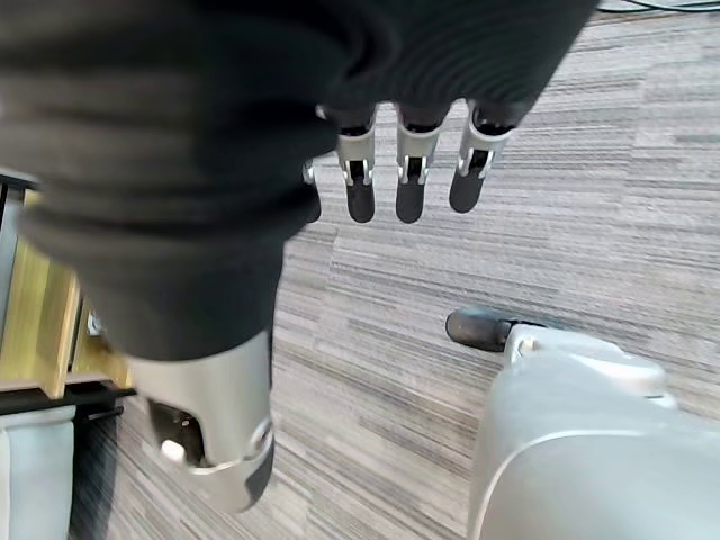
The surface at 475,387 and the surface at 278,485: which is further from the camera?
That would be the surface at 278,485.
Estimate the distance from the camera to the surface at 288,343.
The depth is 82.0 centimetres.
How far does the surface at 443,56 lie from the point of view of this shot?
6.4 centimetres, roughly.
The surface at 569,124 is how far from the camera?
The camera is 58.3 centimetres from the surface at 569,124.
